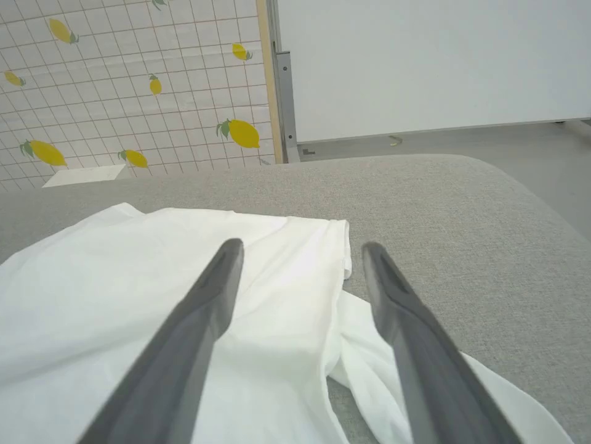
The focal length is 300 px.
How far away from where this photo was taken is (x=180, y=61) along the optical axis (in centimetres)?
74.5

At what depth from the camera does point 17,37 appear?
0.680m

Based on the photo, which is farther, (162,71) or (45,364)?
(162,71)

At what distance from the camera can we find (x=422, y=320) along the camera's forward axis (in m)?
0.076

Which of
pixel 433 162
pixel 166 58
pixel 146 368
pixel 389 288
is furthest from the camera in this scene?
pixel 166 58

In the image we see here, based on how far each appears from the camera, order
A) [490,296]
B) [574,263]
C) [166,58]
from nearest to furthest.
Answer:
[490,296] → [574,263] → [166,58]

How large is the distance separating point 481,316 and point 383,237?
9.8 centimetres

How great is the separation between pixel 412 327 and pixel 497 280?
221mm

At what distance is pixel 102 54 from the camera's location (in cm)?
72.1

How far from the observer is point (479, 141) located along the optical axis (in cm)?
128.2

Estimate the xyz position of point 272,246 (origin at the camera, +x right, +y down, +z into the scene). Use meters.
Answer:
(-0.019, 0.022, 0.260)

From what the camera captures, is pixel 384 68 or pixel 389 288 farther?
pixel 384 68

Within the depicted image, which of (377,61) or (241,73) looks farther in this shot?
(377,61)

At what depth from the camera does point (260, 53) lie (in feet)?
2.453

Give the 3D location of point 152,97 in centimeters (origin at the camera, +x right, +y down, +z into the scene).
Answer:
(-38.0, -33.3, 79.6)

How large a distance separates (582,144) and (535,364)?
1450 millimetres

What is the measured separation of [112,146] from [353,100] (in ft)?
2.534

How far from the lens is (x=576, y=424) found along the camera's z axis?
180 mm

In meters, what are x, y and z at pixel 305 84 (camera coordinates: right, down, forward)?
(0.034, -0.446, 0.978)

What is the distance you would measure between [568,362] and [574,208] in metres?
0.973

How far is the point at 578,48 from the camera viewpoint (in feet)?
3.131

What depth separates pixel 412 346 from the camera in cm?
7.2

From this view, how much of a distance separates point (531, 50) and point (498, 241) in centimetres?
105.5
